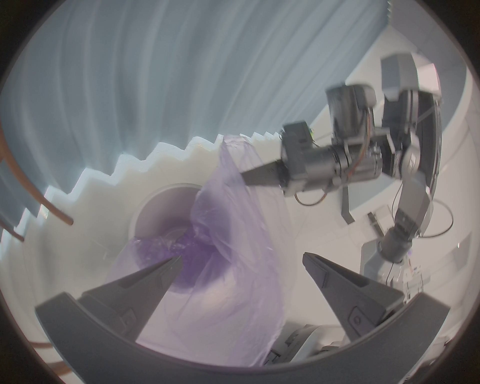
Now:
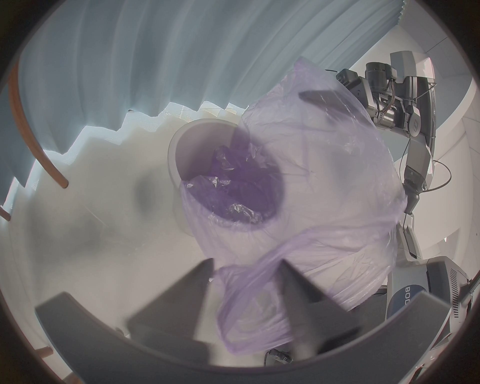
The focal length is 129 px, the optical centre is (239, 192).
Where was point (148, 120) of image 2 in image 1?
[139, 162]
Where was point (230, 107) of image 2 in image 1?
[221, 138]
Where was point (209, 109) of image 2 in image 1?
[200, 143]
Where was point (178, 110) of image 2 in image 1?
[167, 148]
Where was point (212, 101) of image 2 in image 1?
[201, 136]
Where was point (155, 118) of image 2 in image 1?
[145, 161]
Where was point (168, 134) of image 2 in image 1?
[155, 176]
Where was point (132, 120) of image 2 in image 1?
[124, 163]
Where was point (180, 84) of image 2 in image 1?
[166, 125]
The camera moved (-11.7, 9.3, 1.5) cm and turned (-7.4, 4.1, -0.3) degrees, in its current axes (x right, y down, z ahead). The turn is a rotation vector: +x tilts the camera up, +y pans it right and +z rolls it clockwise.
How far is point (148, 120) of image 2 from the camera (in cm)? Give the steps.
In image 1: (139, 162)
Lens distortion: too large to triangulate
Depth ~ 43.1 cm
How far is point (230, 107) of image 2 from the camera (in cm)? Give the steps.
In image 1: (221, 138)
Lens distortion: too large to triangulate
Depth ~ 76.9 cm
